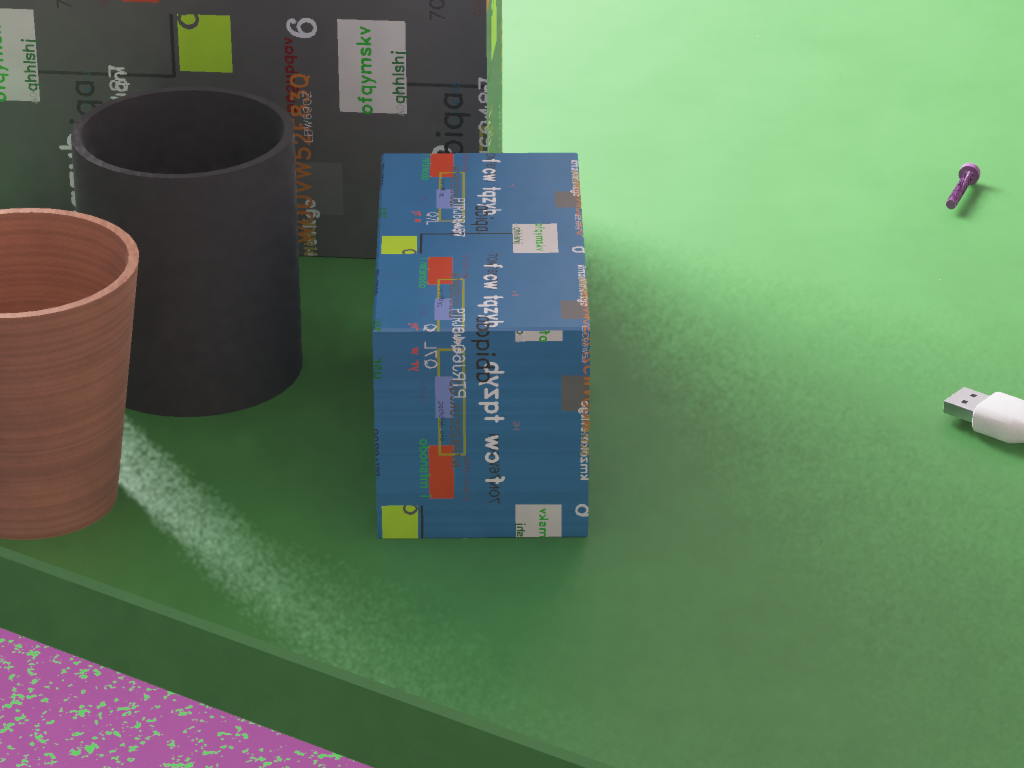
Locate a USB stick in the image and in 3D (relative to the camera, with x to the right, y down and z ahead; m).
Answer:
[989, 413], at (0.150, 0.009, 1.060)

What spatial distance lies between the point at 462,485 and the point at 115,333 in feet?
0.367

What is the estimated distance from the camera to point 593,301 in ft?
3.764

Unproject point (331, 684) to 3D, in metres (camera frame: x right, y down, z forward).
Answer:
(-0.051, 0.085, 0.950)

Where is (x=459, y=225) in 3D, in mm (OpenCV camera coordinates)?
(-16, -49, 1036)

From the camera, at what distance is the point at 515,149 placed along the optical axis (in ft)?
4.123

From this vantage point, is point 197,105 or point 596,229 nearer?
point 197,105

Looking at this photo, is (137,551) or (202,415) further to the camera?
(202,415)

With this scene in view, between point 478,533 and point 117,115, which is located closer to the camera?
point 478,533

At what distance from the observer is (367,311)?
114.1cm

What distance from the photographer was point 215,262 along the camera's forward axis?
1.052 metres

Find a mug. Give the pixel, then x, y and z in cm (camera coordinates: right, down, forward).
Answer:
(200, 242), at (-9.7, -4.4, 104.8)

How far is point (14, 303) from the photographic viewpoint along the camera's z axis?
1033 mm

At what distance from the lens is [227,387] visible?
1.075m

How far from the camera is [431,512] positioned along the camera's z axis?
1.005 m

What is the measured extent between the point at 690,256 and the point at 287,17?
16.5 centimetres

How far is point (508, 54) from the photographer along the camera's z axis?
1.336 meters

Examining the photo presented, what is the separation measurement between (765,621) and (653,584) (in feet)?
0.123

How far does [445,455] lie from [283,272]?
0.360ft
